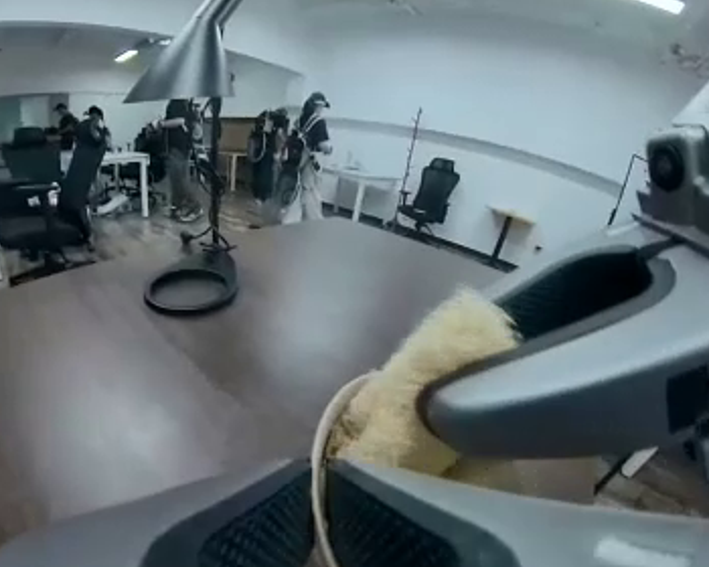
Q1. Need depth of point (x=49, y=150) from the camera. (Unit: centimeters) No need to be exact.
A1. It's 164cm away.

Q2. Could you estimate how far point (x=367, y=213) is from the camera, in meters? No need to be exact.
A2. 4.23m from the camera.

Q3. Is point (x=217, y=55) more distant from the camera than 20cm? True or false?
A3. true

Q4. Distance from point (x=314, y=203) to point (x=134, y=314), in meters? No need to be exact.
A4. The distance is about 3.53m.

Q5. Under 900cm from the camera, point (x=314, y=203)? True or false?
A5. true

